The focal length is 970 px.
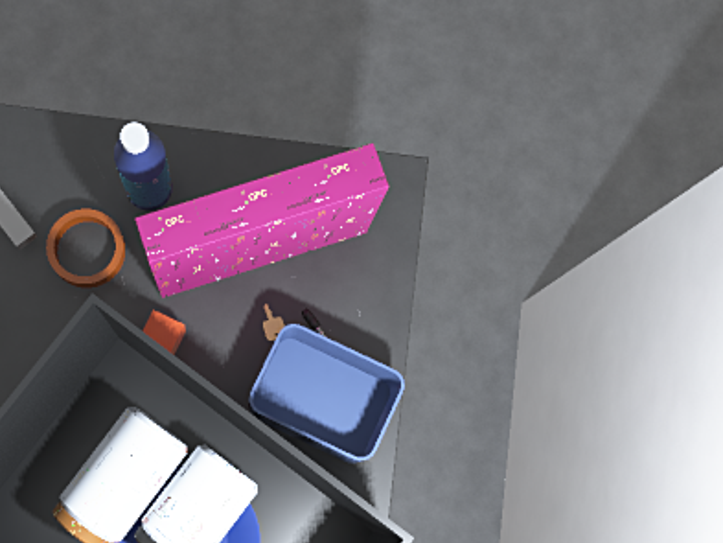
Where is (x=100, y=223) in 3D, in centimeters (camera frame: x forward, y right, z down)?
(118.5, -32.6, -6.1)

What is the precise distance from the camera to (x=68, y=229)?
1.181m

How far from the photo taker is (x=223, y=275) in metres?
1.174

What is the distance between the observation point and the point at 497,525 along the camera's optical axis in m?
1.919

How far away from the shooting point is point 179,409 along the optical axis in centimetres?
114.4

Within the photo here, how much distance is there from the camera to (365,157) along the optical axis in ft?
3.459

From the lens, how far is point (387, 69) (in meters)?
2.112

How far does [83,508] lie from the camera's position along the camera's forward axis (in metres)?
1.006

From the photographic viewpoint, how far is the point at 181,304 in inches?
46.35

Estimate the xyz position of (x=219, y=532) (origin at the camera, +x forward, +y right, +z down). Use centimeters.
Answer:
(103.9, -15.6, 28.8)

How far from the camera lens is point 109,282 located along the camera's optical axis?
1.172 m

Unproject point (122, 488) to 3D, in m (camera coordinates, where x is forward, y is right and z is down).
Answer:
(1.015, -0.260, 0.236)
